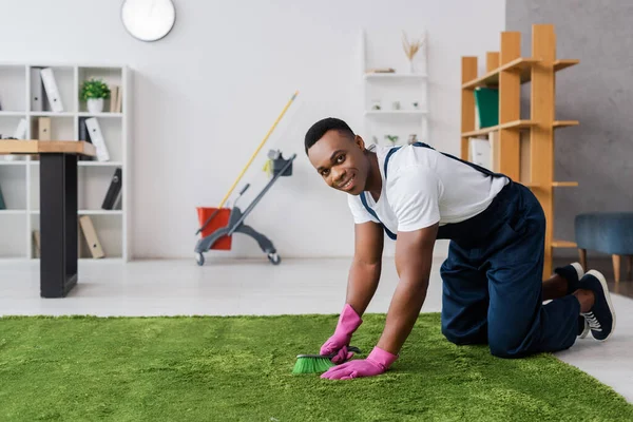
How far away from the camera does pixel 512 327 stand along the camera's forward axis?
2.20 meters

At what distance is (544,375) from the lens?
2.04 metres

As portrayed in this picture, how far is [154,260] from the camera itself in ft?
17.7

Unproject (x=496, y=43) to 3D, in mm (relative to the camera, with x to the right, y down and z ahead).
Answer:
(1421, -1321, 5668)

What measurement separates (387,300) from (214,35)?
2.90m

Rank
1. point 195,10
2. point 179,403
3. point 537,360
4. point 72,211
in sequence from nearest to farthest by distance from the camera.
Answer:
point 179,403 < point 537,360 < point 72,211 < point 195,10

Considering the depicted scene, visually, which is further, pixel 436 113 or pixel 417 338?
pixel 436 113

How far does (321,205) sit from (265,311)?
2.49 meters

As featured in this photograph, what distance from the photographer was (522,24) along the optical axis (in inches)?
221

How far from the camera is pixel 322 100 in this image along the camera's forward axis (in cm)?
558

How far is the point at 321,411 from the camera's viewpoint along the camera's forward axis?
1.68 m

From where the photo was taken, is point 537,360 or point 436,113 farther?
point 436,113

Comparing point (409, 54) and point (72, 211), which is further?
point (409, 54)

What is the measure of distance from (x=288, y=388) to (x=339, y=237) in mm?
3765

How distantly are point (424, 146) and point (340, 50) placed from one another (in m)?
3.61

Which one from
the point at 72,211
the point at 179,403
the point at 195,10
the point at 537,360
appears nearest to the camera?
the point at 179,403

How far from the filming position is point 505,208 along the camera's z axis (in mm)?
2240

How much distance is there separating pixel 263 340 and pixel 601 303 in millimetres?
1181

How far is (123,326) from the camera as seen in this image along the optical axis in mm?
2750

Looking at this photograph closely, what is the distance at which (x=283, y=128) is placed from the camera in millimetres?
5570

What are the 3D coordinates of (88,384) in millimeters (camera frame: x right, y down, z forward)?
(-616, 468, 1935)

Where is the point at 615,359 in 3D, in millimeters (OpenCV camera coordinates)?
(962, 477, 2309)

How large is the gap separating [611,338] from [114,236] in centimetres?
388
